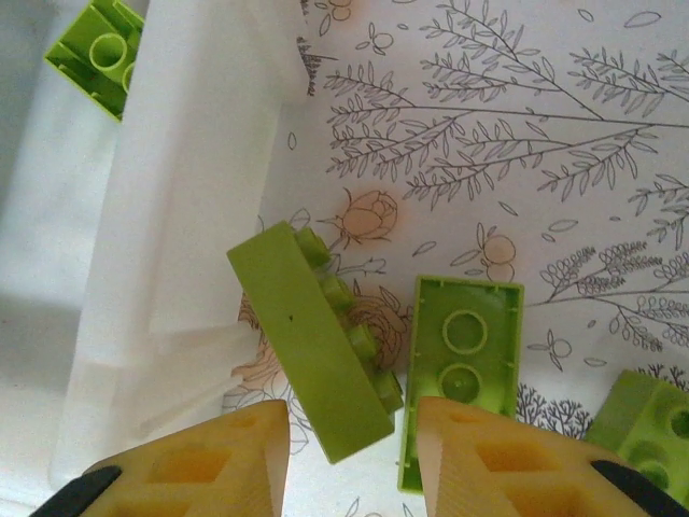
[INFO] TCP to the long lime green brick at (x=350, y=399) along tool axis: 13 millimeters
